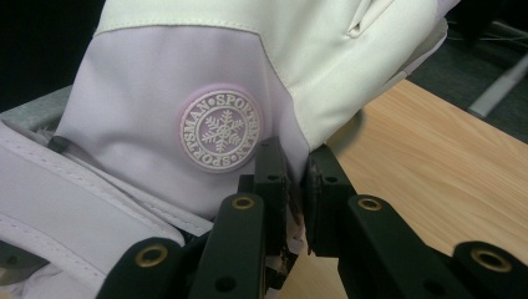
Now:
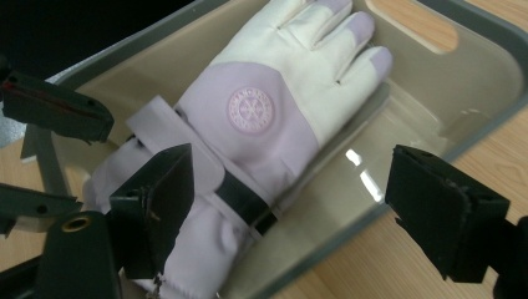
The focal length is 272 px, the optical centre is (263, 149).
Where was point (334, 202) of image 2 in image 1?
hidden
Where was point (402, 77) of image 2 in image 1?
hidden
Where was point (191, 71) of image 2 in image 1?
hidden
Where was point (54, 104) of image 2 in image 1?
moved
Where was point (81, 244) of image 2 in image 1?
on the gripper
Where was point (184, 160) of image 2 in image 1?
on the gripper
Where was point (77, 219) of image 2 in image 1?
on the gripper
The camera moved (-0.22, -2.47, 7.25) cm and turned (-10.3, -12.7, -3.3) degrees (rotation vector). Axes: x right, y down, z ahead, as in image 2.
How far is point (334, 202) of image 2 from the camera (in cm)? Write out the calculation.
Same point in image 1: hidden, so can't triangulate
Depth by eye ≈ 20.8 cm
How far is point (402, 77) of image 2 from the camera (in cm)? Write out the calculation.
Same point in image 1: hidden, so can't triangulate
Depth by eye ≈ 23.1 cm
